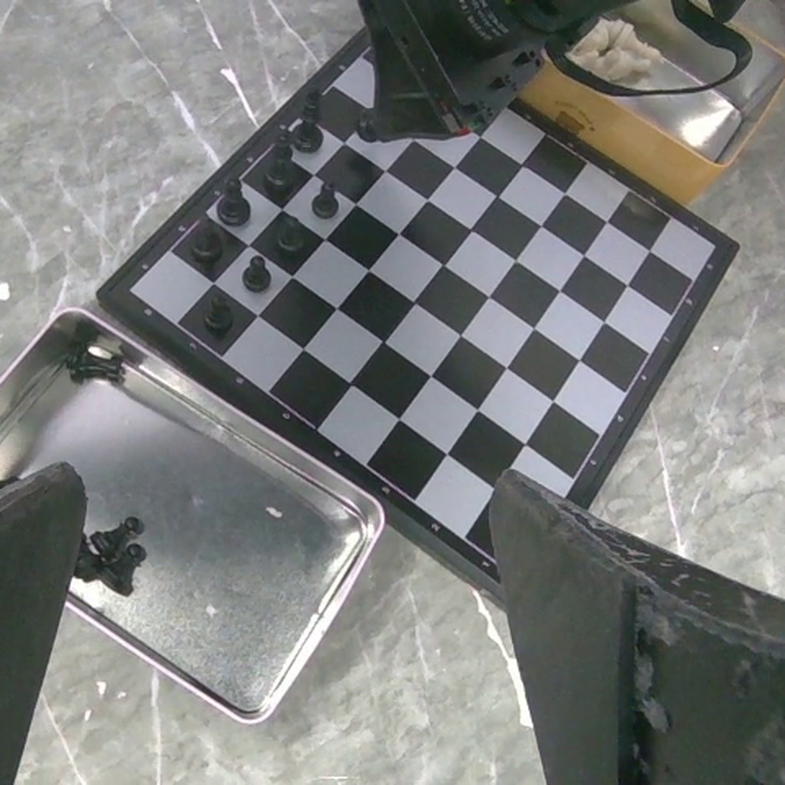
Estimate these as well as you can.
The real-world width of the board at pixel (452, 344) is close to twenty-eight centimetres.
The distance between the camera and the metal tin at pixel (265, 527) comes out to thirty-seven centimetres.
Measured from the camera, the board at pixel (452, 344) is forty centimetres away.
